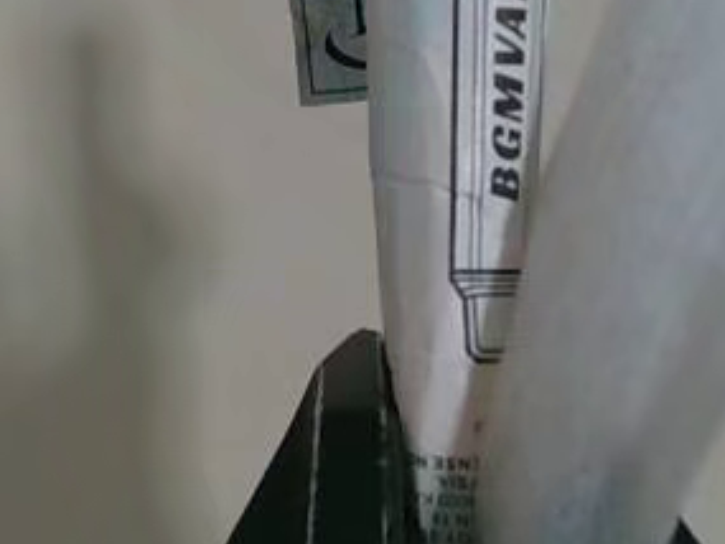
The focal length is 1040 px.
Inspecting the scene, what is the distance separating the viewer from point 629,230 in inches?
2.83

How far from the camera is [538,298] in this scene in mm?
73

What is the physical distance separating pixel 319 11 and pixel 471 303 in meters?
0.051

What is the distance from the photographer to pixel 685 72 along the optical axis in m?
0.074

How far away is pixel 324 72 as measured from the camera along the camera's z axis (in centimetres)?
11.4

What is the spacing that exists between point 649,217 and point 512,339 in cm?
1.3

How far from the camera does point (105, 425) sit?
9.52 inches

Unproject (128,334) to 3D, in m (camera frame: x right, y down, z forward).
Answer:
(-0.055, 0.015, 0.248)

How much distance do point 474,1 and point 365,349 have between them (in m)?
0.029

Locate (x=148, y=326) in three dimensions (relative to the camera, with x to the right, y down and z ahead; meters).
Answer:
(-0.051, 0.013, 0.249)

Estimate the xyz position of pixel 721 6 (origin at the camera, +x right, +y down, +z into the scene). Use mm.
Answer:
(26, -19, 74)

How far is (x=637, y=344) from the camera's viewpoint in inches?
2.75

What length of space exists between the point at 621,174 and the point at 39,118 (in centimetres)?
20.9

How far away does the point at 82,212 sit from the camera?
0.828 ft

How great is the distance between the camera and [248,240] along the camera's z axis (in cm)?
26.0

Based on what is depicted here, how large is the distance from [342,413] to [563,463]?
0.056 feet

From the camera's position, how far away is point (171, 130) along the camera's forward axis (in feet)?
0.862
